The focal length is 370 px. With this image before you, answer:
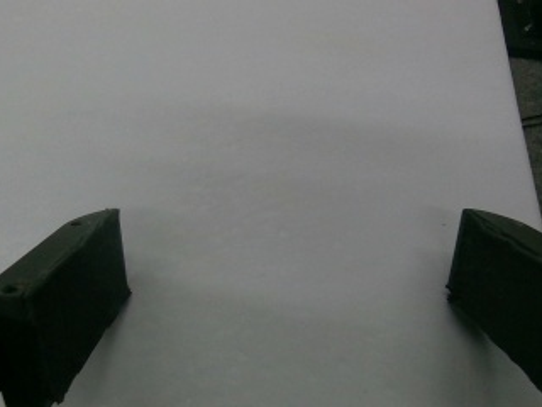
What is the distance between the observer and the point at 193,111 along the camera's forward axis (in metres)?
0.14

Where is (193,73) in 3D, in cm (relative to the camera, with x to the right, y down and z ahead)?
(-3.0, -5.1, 14.3)

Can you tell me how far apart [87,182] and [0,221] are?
29 mm

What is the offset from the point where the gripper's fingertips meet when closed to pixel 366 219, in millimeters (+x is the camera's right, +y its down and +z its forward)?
(26, -1, 5)

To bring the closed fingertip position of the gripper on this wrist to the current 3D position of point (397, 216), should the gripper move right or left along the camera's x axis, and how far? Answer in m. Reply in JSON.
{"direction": "right", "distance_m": 0.035}

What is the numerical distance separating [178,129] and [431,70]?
100 millimetres

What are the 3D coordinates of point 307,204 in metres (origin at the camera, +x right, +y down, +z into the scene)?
(0.012, 0.000, 0.119)

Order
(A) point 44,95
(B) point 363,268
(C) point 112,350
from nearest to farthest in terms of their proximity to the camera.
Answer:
(C) point 112,350, (B) point 363,268, (A) point 44,95

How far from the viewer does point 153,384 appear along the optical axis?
95 mm

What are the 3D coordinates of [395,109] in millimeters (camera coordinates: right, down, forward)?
(46, -35, 137)

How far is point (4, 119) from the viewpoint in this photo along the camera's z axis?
5.17 inches

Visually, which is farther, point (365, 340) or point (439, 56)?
point (439, 56)

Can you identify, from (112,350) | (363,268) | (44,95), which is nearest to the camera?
(112,350)

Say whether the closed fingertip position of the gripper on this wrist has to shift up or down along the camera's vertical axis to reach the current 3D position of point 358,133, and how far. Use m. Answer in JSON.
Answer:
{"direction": "up", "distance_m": 0.031}

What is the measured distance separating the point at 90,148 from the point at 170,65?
0.05 m

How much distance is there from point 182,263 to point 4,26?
0.452 feet

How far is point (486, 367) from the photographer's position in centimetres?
8.6

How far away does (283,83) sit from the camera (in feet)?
0.46

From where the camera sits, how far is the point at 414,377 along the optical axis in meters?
0.10

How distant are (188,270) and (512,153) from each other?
116 millimetres

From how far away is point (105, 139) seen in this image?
128 millimetres

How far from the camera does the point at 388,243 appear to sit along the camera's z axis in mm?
114

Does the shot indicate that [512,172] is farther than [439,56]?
No

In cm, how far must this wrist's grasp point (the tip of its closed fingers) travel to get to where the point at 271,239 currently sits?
0.6

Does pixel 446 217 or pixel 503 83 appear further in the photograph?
pixel 503 83

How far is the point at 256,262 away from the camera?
110 millimetres

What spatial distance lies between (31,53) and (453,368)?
187 millimetres
